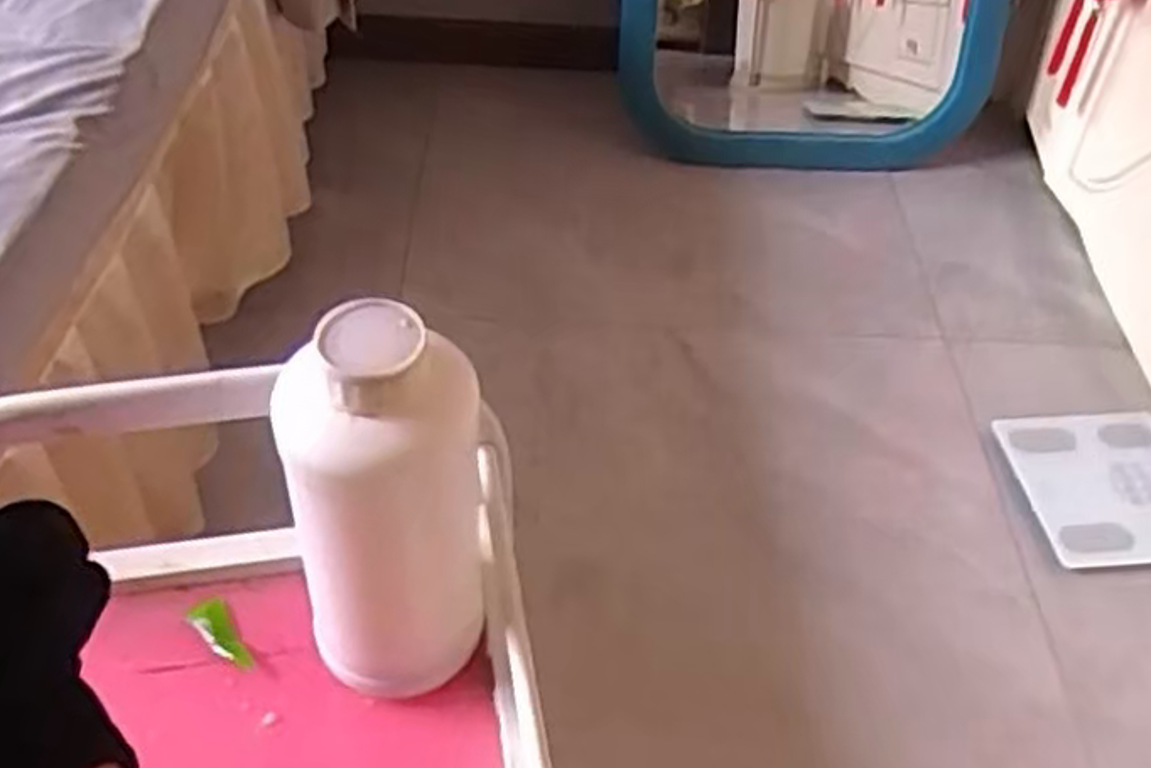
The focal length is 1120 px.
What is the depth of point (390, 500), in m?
0.496
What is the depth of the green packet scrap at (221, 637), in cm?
60.6
